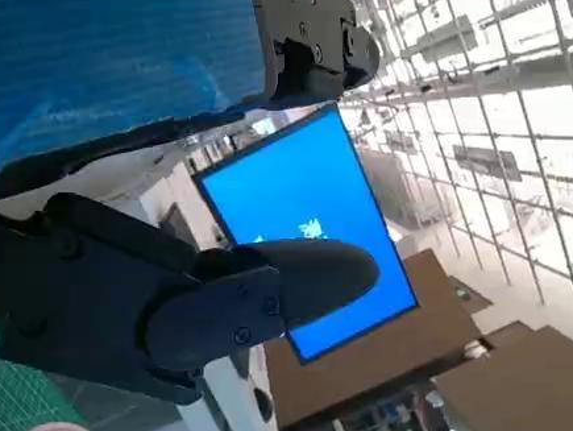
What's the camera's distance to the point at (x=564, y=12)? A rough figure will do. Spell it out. three hundred twelve centimetres
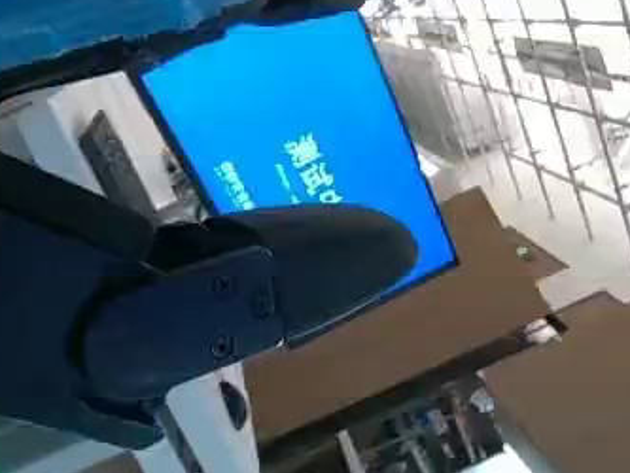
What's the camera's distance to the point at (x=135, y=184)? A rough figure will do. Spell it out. one hundred eighteen centimetres
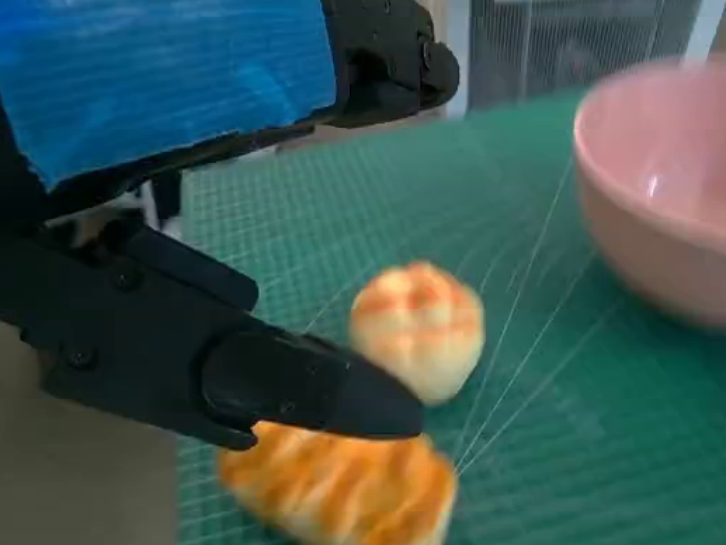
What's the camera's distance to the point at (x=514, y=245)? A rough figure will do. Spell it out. thirty-eight centimetres
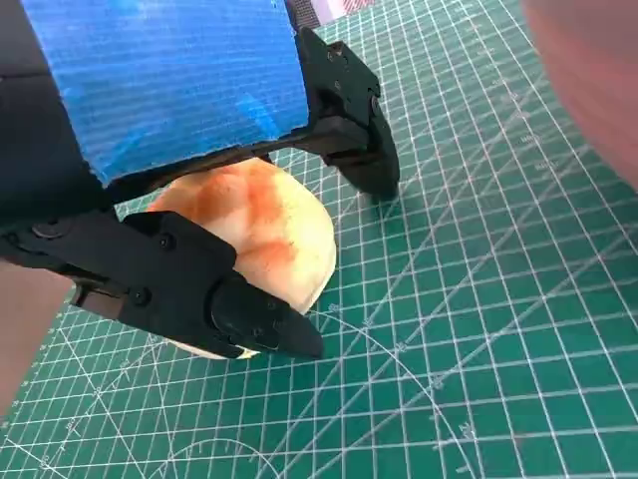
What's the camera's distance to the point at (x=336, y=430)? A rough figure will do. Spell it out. twelve centimetres
